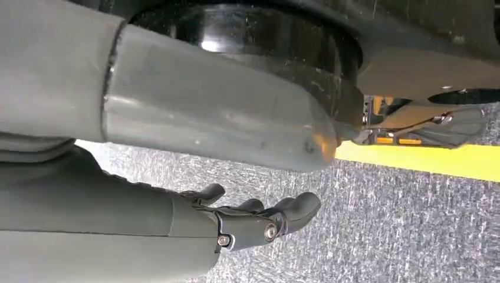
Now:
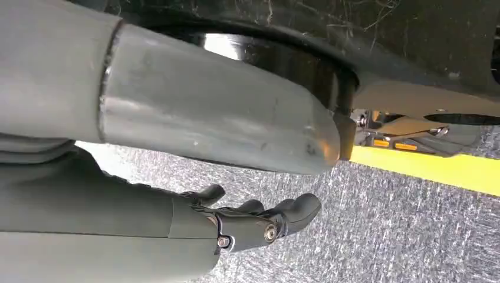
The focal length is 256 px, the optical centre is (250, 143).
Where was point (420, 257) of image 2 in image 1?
[437, 253]
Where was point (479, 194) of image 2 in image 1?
[490, 183]
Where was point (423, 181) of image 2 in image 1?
[431, 175]
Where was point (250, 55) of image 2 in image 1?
[252, 23]
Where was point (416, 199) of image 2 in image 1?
[426, 194]
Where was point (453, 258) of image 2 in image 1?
[471, 252]
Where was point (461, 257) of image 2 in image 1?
[480, 250]
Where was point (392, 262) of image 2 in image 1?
[408, 261]
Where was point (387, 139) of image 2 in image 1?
[390, 135]
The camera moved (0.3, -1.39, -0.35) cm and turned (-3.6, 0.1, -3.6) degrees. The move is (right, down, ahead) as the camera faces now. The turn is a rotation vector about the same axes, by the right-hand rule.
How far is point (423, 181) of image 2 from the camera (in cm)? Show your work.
In image 1: (431, 175)
Lens distortion: small
Corrected for the turn = (431, 175) rotated by (3.6, -0.1, 3.6) degrees = (427, 170)
Shift in y = 170 - 181 = -11 px
Pixels from centre = 170 - 143 = 27 px
Depth = (focal length * move down - pixels from centre * move ahead) / shift = (256 * (-1.39) - 27 * (-0.35)) / (-11) = (-355.84 - (-9.45)) / (-11) = -346.39 / (-11) = 31.5 cm
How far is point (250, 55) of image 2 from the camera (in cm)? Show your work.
In image 1: (252, 23)
Lens distortion: small
Corrected for the turn = (252, 23) rotated by (3.6, -0.1, 3.6) degrees = (260, 3)
Shift in y = 3 - 55 = -52 px
Pixels from centre = 3 - 143 = -140 px
Depth = (focal length * move down - pixels from centre * move ahead) / shift = (256 * (-1.39) - (-140) * (-0.35)) / (-52) = (-355.84 - 49) / (-52) = -404.84 / (-52) = 7.8 cm
